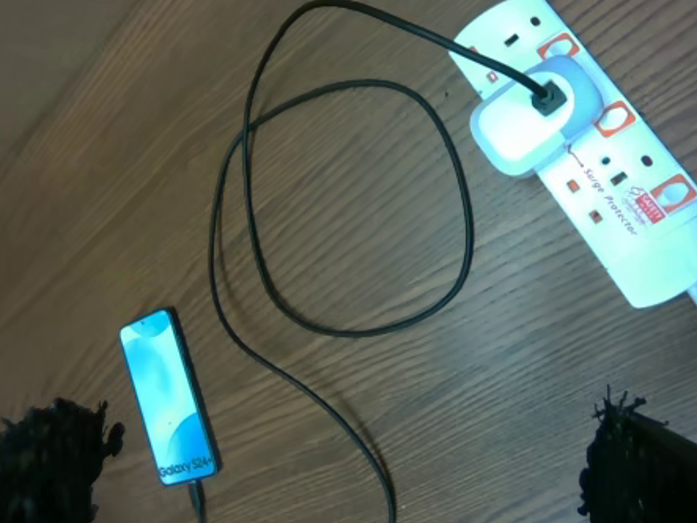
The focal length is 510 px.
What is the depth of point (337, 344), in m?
0.408
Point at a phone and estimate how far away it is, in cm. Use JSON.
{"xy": [154, 347], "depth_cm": 48.4}
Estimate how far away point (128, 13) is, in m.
0.507
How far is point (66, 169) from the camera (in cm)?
55.1
